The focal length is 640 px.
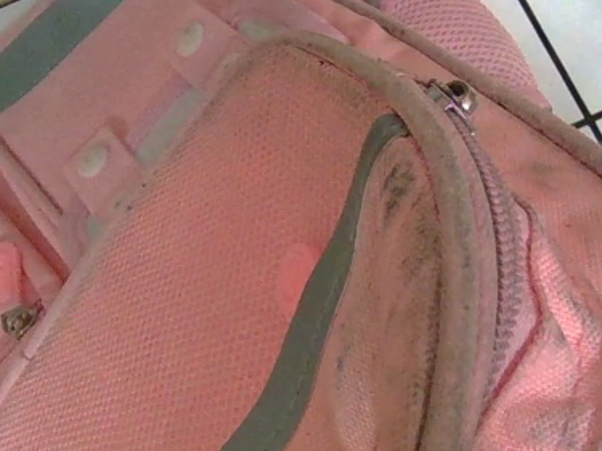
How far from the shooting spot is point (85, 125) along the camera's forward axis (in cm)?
31.5

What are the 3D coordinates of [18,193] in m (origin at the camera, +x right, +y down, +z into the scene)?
(-0.134, -0.014, 0.324)

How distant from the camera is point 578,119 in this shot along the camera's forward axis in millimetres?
321

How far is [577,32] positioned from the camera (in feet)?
1.094

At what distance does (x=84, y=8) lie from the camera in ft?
1.120

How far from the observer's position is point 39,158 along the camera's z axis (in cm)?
32.4

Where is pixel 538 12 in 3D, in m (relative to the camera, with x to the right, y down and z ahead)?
(0.128, -0.115, 0.339)

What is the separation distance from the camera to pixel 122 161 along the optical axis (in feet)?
0.972

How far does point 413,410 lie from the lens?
75 millimetres

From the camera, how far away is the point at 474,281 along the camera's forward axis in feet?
0.256

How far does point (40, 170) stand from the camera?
321 millimetres
